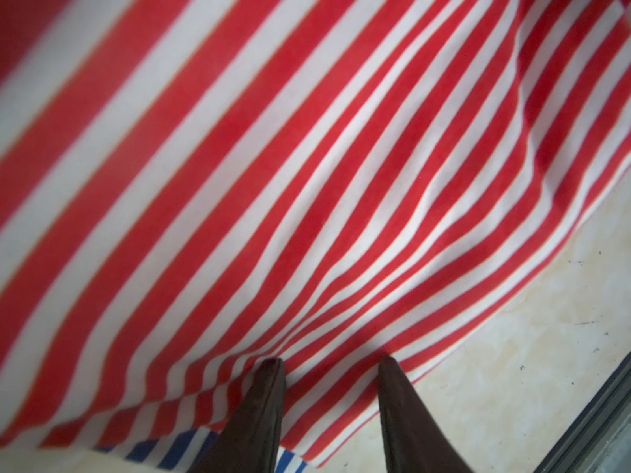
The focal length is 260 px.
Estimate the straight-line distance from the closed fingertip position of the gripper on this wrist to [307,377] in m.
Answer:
0.006

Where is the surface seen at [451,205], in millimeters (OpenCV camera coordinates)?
(45, -10, 86)

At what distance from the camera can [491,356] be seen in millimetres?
161

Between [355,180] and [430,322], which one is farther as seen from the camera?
[430,322]

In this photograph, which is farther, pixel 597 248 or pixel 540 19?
pixel 597 248

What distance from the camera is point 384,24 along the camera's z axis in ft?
0.200

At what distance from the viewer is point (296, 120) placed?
0.202 feet

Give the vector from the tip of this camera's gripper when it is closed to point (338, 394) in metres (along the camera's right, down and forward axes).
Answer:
(0.006, 0.005, 0.002)

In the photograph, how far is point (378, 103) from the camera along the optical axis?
6.9cm

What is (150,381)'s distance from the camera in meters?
0.078

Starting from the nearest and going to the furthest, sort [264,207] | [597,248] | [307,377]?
[264,207] < [307,377] < [597,248]

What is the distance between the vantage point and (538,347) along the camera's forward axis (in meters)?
0.175

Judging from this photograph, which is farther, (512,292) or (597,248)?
(597,248)

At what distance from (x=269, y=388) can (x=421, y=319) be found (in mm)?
57

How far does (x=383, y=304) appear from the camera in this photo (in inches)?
3.73

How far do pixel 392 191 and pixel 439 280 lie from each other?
0.039m

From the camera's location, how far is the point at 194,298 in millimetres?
72

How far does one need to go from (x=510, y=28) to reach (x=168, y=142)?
9.7 centimetres

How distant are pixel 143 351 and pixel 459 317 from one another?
0.341ft

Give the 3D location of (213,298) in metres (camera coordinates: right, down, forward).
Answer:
(-0.027, 0.016, 0.074)

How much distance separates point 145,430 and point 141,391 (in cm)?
1.2

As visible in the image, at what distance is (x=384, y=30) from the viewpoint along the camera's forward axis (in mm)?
61

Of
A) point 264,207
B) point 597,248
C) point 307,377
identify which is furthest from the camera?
point 597,248

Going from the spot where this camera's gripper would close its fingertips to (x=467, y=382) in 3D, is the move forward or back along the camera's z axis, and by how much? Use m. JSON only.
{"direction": "forward", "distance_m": 0.064}

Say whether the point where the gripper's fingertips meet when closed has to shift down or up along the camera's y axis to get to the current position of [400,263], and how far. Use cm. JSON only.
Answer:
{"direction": "up", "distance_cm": 4.0}

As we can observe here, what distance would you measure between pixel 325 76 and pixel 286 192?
0.027 meters

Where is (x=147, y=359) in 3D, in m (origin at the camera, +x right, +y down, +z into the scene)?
(-0.046, 0.031, 0.075)
